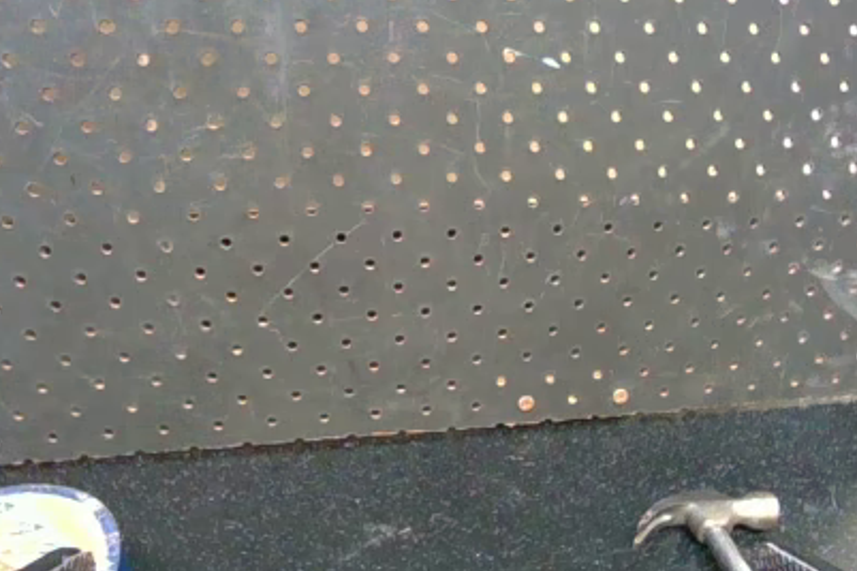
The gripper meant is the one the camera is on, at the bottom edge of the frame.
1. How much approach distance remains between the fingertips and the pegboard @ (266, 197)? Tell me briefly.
Estimated 0.226 m.
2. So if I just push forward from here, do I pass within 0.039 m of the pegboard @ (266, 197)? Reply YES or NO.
NO
